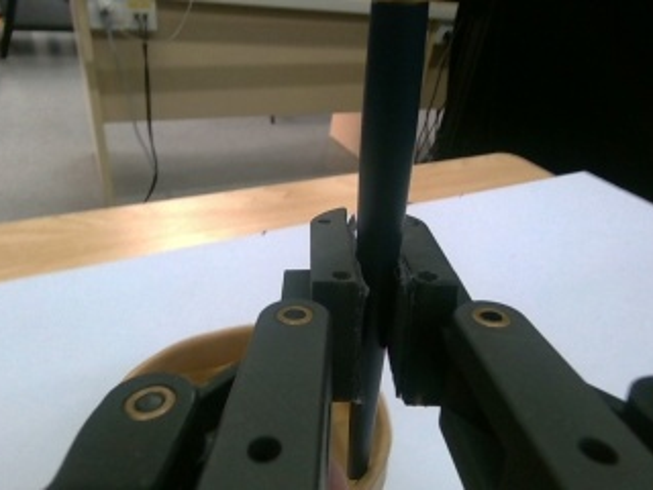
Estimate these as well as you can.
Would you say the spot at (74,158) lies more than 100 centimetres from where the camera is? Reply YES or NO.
YES.
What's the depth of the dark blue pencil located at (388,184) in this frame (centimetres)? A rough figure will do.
8 centimetres.
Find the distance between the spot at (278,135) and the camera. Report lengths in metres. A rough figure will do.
2.28 metres.
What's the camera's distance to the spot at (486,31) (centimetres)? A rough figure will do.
129 centimetres.
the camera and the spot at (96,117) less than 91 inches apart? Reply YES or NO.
YES.
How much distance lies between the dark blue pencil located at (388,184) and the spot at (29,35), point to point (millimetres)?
4364 millimetres.
